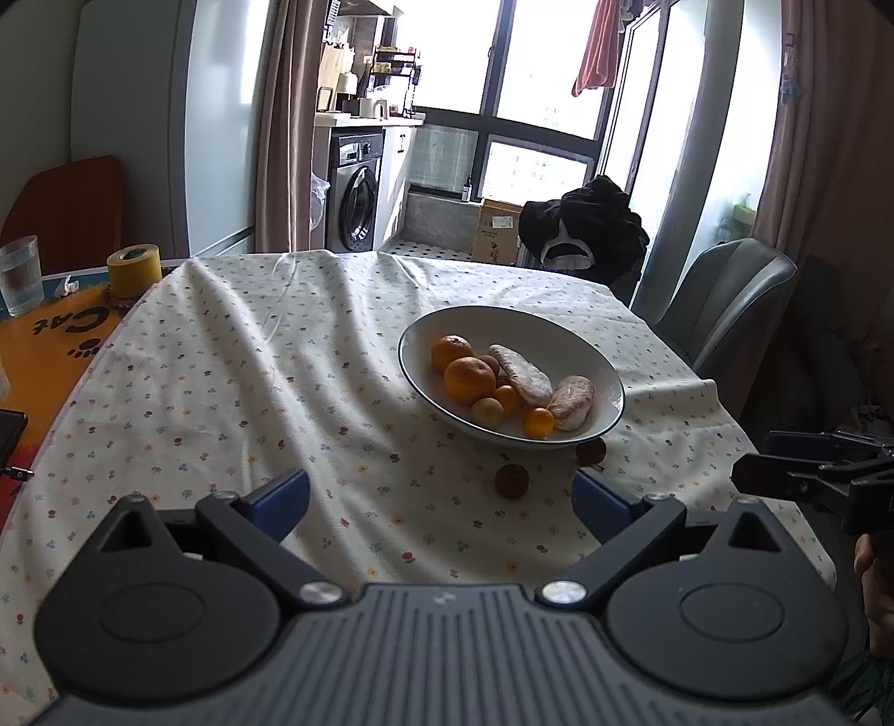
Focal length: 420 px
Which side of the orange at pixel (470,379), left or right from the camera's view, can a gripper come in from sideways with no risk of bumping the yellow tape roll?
Right
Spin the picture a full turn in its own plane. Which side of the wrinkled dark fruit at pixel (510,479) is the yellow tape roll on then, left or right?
Left
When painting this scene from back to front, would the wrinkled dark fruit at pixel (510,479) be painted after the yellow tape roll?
Yes
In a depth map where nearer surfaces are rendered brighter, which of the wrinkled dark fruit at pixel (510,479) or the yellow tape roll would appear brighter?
The wrinkled dark fruit
